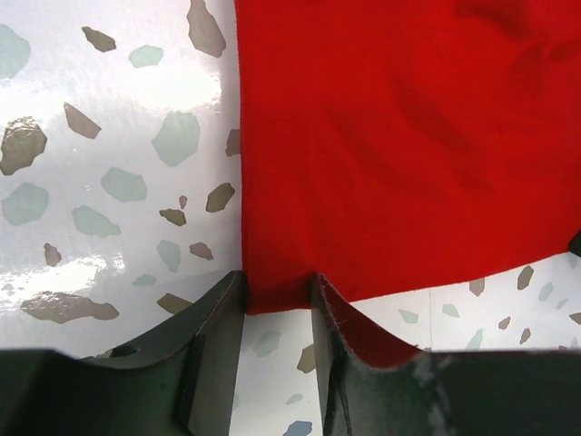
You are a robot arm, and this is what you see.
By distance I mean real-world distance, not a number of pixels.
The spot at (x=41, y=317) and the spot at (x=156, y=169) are 68 mm apart.
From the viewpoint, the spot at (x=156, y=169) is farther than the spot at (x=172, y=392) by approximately 78 mm.
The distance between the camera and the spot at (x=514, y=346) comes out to 226 mm.
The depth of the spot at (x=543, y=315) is 231 mm.
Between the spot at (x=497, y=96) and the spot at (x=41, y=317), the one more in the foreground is the spot at (x=41, y=317).
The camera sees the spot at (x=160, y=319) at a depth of 144 mm.
